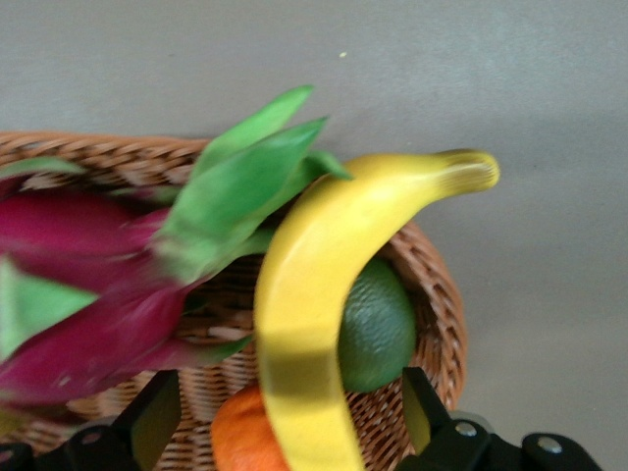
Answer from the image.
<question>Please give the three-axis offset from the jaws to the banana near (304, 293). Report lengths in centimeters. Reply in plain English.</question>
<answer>To get to the banana: 0.6 centimeters right, 3.9 centimeters up and 1.2 centimeters back.</answer>
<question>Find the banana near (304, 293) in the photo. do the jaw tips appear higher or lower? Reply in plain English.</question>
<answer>In the photo, the jaw tips appear lower than the banana near (304, 293).</answer>
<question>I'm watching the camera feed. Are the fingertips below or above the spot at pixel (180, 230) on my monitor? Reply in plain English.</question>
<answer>In the 2D image, the fingertips are below the spot at pixel (180, 230).</answer>
